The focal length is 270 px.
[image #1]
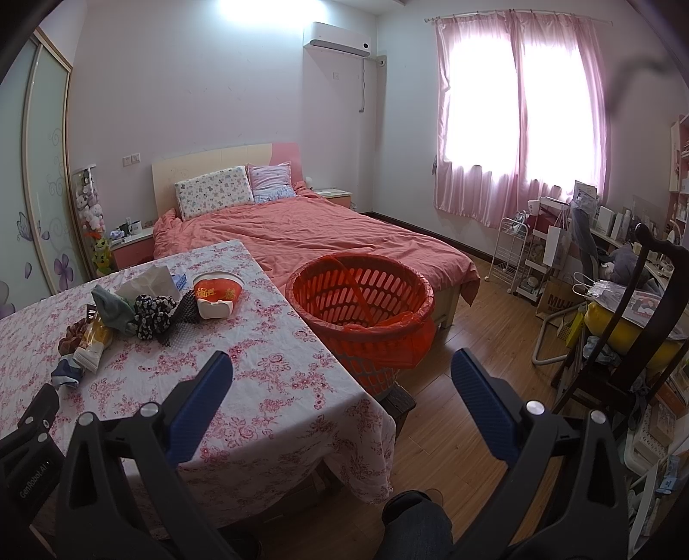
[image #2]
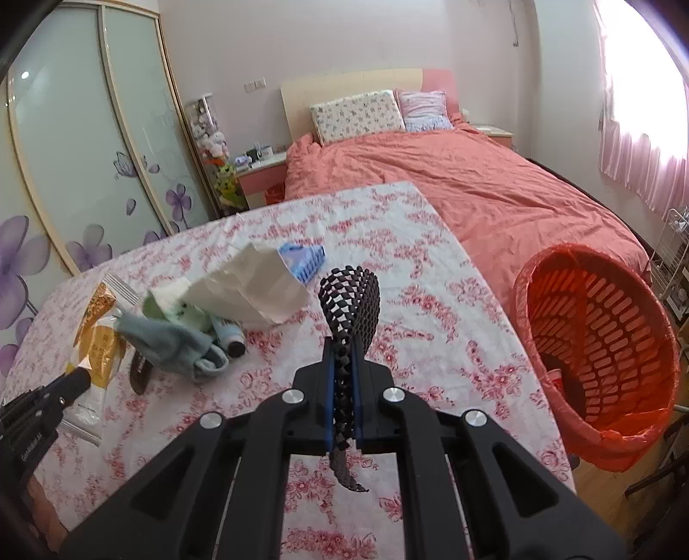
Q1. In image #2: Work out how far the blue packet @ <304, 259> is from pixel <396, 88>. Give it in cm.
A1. 222 cm

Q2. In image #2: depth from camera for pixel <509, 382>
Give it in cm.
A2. 17 cm

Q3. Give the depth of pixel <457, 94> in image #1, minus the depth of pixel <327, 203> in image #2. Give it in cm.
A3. 158 cm

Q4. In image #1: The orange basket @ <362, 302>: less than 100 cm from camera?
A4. yes

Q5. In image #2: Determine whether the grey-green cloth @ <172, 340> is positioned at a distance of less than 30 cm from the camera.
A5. yes

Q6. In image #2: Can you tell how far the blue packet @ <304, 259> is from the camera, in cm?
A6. 29 cm

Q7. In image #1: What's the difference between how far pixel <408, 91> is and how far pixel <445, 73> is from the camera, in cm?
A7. 51 cm

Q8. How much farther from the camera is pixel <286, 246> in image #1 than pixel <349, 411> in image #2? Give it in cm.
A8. 130 cm

